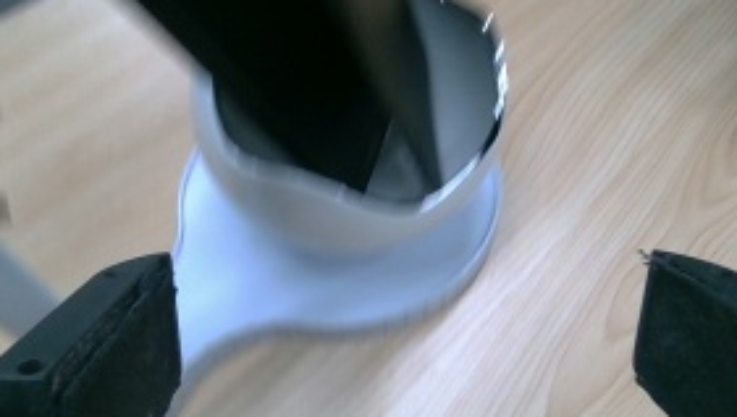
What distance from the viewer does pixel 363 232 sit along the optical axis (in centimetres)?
22.0

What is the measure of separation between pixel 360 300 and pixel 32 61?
0.986 ft

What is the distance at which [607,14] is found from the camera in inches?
15.67

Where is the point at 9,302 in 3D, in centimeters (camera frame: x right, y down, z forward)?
(-11.1, 2.9, 16.7)

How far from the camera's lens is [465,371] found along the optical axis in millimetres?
246

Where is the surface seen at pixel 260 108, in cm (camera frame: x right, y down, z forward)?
(-3.8, -3.5, 20.1)

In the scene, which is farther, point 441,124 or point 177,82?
point 177,82

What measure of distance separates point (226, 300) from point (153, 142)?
0.130 m

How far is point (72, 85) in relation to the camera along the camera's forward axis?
0.372 m

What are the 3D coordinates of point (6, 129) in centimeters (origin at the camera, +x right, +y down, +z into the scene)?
(-22.8, -4.9, 34.9)

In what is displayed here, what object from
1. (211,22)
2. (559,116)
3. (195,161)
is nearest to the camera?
(211,22)

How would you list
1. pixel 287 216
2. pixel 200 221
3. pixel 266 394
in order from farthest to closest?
pixel 200 221, pixel 266 394, pixel 287 216

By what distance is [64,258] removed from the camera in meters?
0.288

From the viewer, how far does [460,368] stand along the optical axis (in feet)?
0.810

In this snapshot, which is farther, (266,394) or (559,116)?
(559,116)

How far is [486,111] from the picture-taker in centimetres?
25.3

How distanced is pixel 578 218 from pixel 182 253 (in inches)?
7.90

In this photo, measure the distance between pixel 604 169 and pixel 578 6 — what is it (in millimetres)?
148

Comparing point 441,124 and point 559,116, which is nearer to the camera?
point 441,124

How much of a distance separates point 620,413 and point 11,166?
1.144 feet

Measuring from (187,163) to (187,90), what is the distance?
0.064 meters

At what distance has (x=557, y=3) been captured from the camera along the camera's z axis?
407mm

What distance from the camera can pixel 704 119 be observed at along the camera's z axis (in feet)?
1.099
